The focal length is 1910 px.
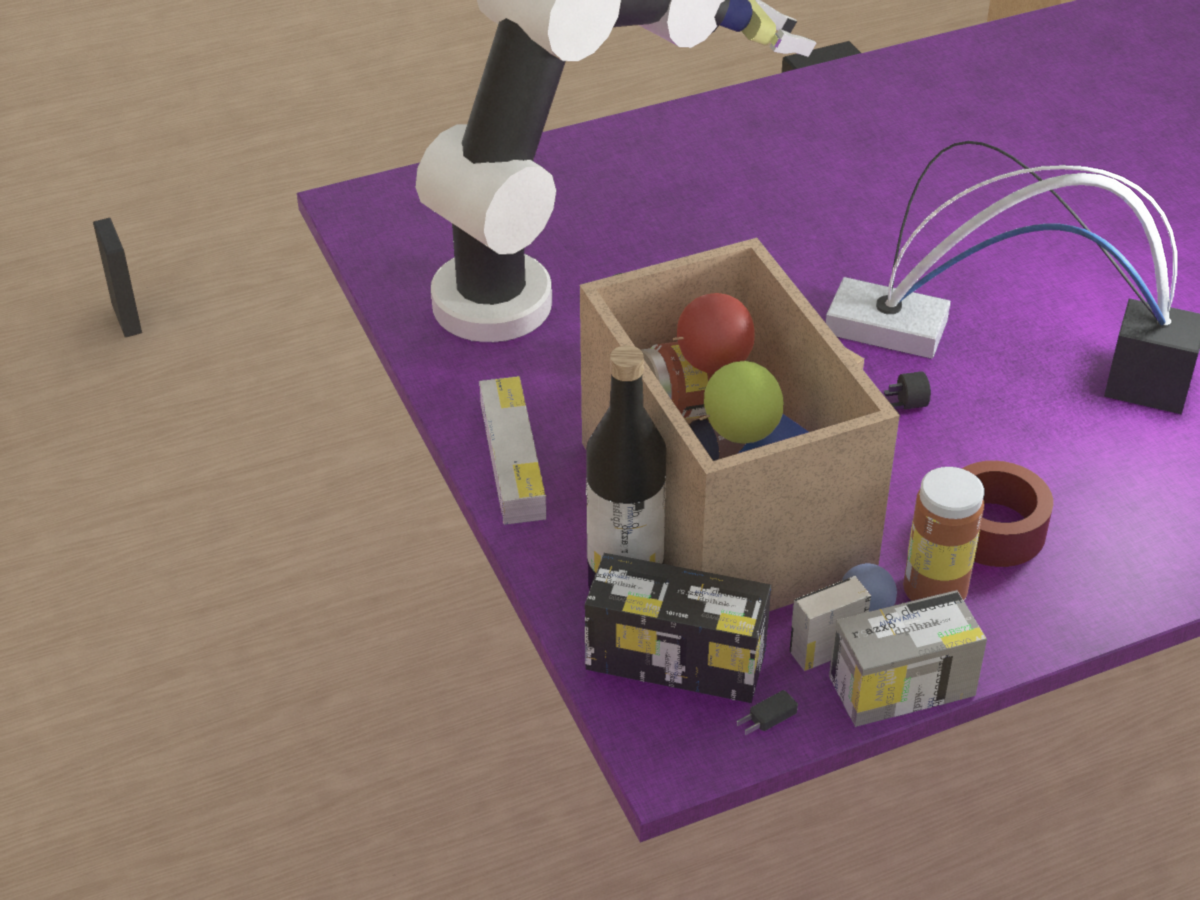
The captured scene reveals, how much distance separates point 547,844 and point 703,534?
3.779 ft

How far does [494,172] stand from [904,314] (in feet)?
1.641

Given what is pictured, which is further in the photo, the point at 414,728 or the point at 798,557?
the point at 414,728

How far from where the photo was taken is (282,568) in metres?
3.216

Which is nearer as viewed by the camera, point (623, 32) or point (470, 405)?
point (470, 405)

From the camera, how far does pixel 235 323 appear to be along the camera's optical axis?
145.19 inches

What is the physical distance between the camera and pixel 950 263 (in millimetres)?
2160

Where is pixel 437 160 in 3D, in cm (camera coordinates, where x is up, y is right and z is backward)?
(32.1, -18.0, -211.7)

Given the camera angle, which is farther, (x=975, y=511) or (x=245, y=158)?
(x=245, y=158)

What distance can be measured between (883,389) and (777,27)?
56.5 centimetres

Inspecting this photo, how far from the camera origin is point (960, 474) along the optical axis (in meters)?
1.836

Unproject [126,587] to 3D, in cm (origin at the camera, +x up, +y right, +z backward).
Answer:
(-23.0, -79.0, -318.6)

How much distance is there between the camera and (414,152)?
4.105 metres

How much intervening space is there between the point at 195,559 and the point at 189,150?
122.9 centimetres

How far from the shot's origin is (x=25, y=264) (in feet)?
12.552

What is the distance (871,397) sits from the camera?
180.7cm

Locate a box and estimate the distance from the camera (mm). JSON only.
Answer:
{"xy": [906, 657], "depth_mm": 1751}

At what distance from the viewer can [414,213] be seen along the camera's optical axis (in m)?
2.393
